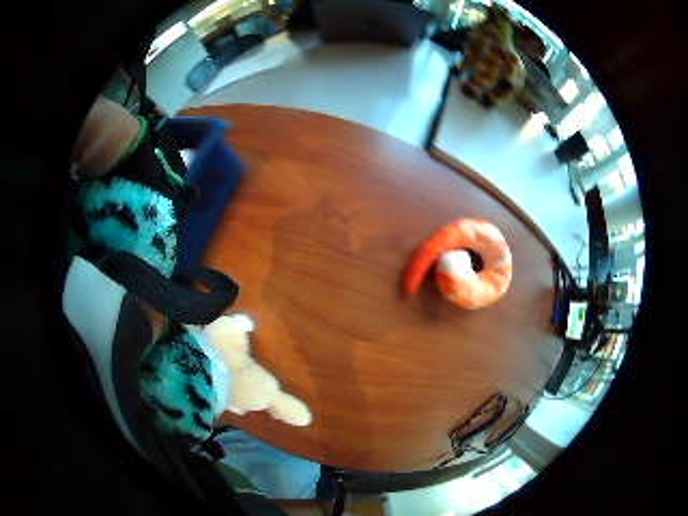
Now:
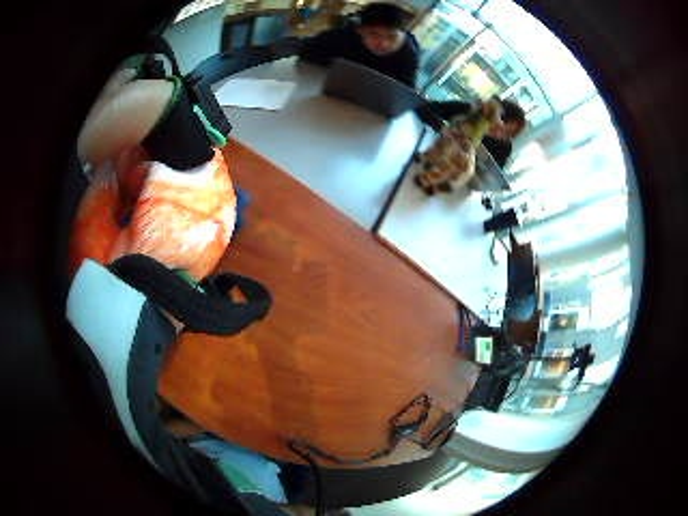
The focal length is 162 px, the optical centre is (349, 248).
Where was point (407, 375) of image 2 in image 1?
[491, 361]
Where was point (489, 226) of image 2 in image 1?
[561, 155]
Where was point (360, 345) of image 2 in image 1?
[429, 322]
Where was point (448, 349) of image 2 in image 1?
[540, 321]
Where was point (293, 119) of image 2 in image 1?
[298, 69]
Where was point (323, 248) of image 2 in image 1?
[358, 179]
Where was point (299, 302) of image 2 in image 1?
[331, 259]
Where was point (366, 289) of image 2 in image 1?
[433, 232]
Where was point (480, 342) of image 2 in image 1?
[573, 310]
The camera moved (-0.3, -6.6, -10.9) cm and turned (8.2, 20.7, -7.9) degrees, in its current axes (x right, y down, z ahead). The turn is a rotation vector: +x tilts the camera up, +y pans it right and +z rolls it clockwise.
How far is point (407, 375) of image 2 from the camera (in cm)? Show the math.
In image 1: (491, 361)
Lens distortion: too large to triangulate
Depth by eye ~ 32.5 cm
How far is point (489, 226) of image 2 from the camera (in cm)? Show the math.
In image 1: (561, 155)
Lens distortion: too large to triangulate
Depth by eye ~ 53.6 cm
